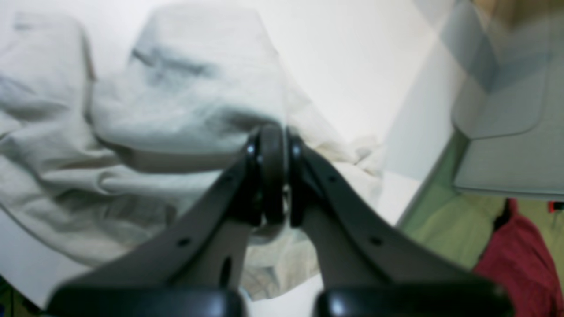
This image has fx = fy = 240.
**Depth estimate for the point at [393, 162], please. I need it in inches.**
Roughly 15.2 inches.

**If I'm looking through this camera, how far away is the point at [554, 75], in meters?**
Roughly 0.367 meters.

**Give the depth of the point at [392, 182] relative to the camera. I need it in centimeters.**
Roughly 38.4 centimeters.

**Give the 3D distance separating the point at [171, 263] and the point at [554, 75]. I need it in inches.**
Roughly 22.3 inches.

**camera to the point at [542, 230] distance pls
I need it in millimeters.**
Roughly 531 millimeters.

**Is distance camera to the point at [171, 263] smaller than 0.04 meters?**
No.

